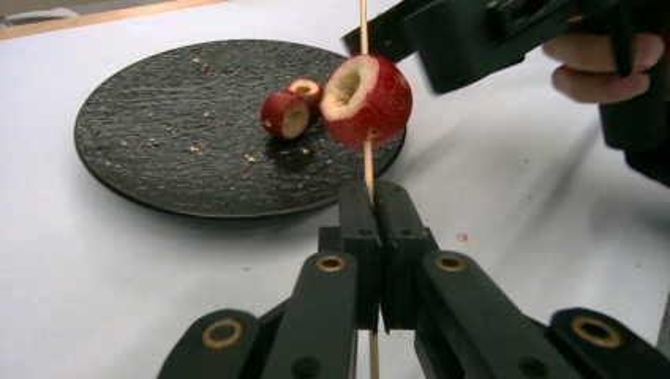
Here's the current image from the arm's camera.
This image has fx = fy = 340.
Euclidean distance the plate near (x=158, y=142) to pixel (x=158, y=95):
5.2 centimetres
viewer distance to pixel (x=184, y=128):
22.5 centimetres
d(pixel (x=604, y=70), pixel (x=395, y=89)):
11.7 centimetres
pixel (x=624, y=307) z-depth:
17.0 centimetres
